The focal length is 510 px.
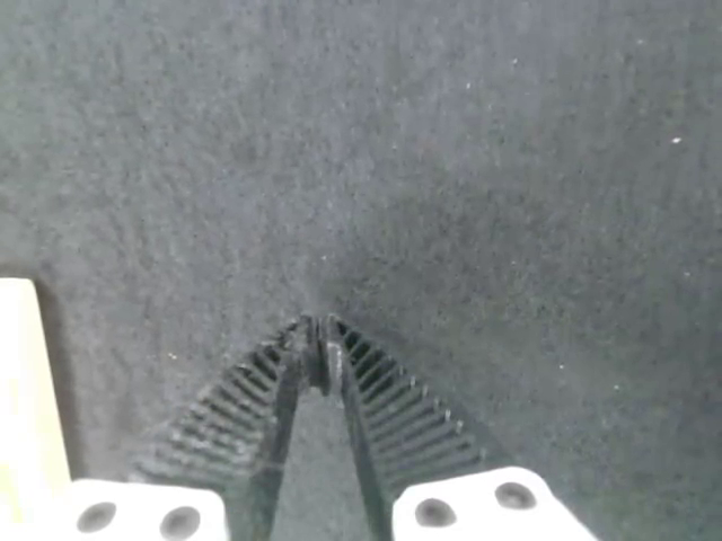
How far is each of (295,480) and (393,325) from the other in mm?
53

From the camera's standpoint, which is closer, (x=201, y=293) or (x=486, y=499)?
(x=486, y=499)

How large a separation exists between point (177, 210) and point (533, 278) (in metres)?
0.09

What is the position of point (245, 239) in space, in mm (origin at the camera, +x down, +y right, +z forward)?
(-6, -27, 128)

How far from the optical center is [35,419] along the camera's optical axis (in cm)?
13.5

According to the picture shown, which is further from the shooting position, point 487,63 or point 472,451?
point 487,63

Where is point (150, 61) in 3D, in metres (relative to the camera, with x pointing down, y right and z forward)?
(-0.047, -0.048, 0.121)

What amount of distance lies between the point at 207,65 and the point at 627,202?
0.10 m

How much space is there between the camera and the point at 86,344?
5.36 inches

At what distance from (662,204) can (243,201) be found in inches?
3.93

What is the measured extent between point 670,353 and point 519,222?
5.0 cm

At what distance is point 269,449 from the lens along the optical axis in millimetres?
86

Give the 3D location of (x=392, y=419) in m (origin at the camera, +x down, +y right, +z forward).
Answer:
(0.028, 0.007, 0.091)

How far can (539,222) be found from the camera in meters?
0.12

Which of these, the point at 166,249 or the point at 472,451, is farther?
the point at 166,249

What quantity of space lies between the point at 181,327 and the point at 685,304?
12.6 centimetres

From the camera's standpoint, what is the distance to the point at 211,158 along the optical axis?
12.5 cm

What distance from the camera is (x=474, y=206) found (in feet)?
0.40

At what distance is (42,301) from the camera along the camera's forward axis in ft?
0.44

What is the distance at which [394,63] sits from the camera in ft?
0.39

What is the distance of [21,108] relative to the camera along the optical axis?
126mm
